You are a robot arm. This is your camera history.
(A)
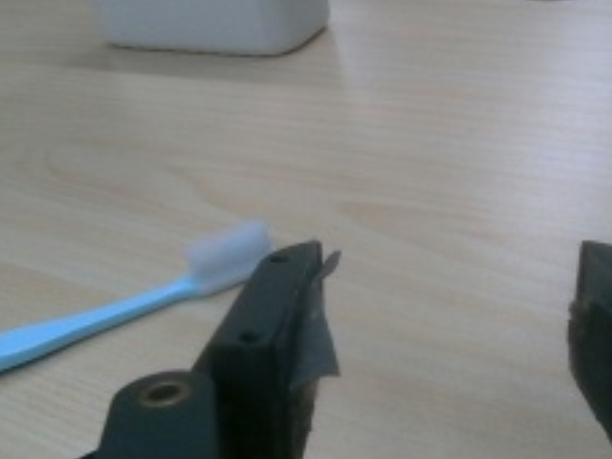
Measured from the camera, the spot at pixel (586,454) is 12.5 cm away.
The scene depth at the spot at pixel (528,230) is 18.8 cm.
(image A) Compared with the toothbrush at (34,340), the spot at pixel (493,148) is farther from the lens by 4.8 cm.
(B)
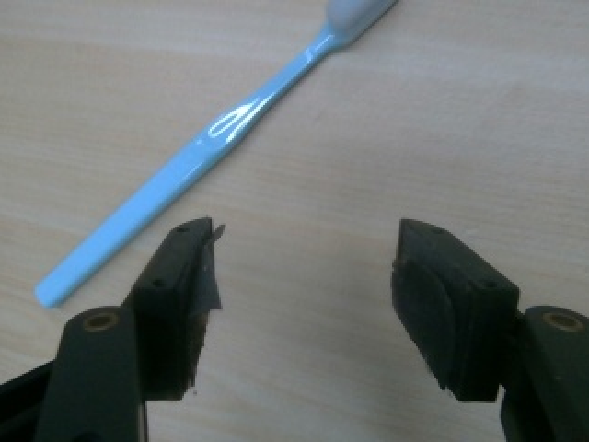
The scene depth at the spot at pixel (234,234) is 15.6 cm.
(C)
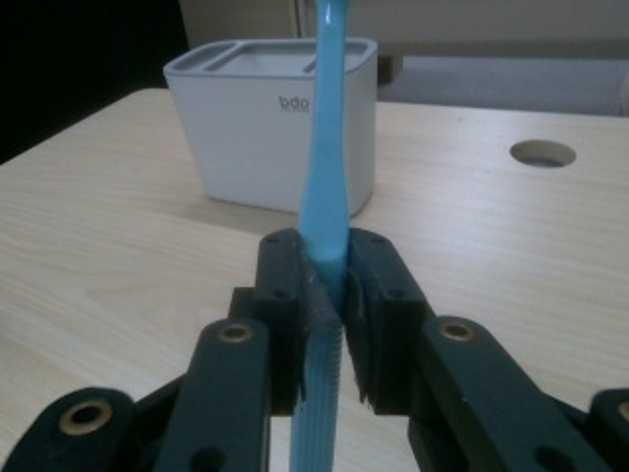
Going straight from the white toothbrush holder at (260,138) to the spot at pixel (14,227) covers 24.8 cm.
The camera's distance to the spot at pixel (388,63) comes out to 220.6 cm.
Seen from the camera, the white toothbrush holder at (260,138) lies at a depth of 29.8 cm.
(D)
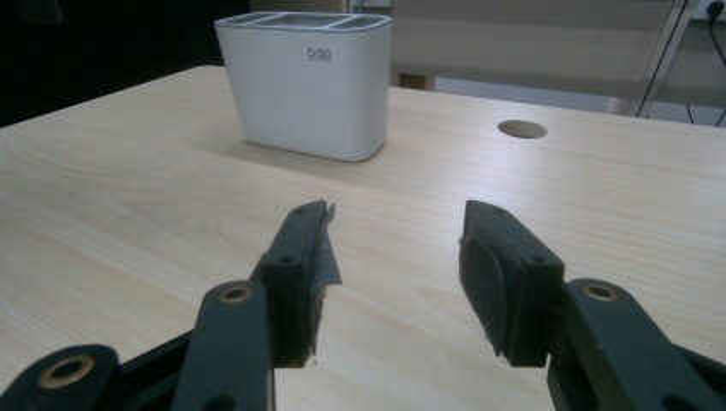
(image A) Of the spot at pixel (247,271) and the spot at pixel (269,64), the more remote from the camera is the spot at pixel (269,64).
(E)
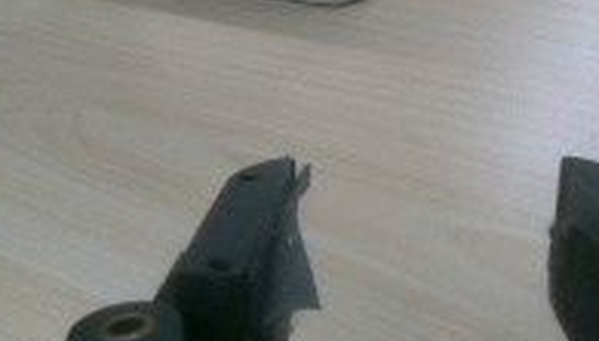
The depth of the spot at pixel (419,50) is 28.0 cm.
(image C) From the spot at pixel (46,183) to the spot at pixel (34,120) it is 74.2 cm.
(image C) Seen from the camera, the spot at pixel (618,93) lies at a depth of 191.7 cm.
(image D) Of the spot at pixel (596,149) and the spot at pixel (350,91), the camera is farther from the spot at pixel (596,149).
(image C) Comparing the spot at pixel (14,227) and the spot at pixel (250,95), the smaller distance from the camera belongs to the spot at pixel (250,95).
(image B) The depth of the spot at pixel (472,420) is 13.7 cm.
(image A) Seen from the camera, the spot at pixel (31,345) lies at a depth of 18.2 cm.
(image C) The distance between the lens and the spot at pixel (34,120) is 99.3 cm.
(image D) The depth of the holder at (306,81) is 30.3 cm.
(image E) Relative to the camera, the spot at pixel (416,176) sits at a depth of 21.9 cm.
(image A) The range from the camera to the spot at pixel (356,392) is 15.2 cm.
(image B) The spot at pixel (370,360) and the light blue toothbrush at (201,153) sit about 9.8 cm from each other.
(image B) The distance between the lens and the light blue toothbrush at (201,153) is 15.1 cm.
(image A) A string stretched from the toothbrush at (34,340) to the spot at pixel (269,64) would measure 20.4 cm.
